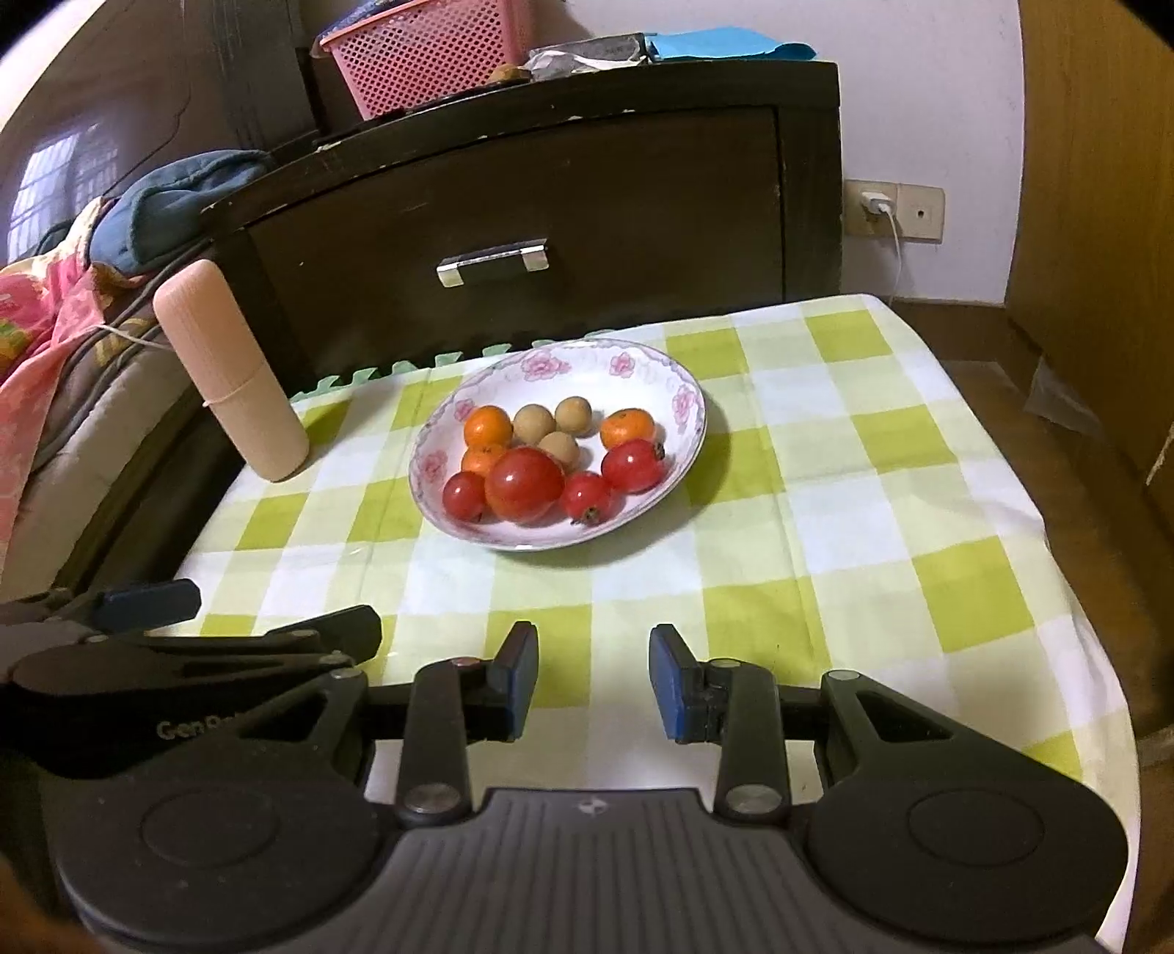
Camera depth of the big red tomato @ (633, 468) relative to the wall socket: closer.
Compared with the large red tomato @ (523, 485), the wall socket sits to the right in the photo.
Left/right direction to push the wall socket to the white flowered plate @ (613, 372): left.
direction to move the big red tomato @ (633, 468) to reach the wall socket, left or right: right
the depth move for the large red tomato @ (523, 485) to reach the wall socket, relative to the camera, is farther
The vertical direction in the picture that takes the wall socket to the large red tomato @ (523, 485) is down.
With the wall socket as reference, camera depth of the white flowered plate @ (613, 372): closer.
